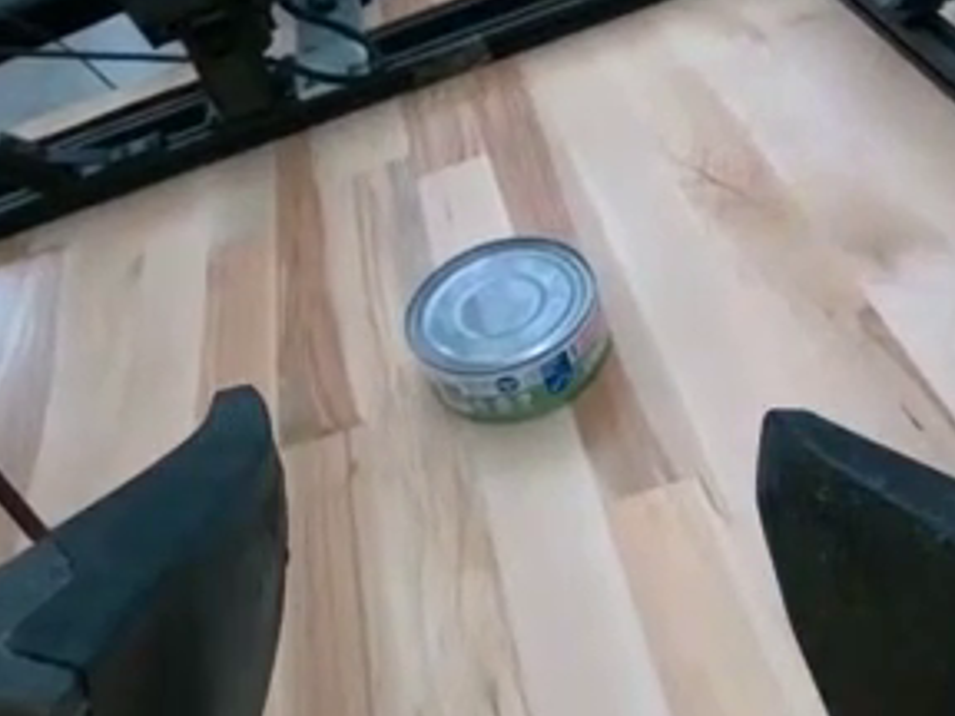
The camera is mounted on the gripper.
> What does the top tin @ <502, 306> measure across?
8.5 cm.
> Find the depth of the top tin @ <502, 306>.
46.7 cm.
